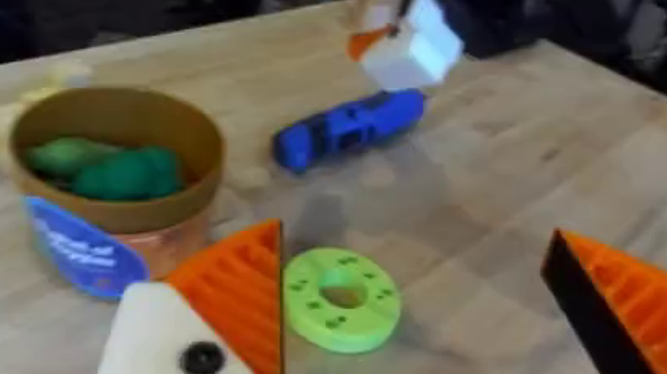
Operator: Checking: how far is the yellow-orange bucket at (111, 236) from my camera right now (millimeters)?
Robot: Roughly 352 mm.
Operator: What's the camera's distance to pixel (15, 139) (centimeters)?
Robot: 37.4 cm or so.
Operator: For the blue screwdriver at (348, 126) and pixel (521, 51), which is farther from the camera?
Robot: The farther one is pixel (521, 51).
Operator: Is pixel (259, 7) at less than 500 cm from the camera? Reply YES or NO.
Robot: YES.
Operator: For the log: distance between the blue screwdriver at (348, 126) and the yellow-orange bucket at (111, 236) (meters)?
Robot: Roughly 0.298 m.
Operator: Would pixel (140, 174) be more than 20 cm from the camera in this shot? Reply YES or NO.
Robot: YES.
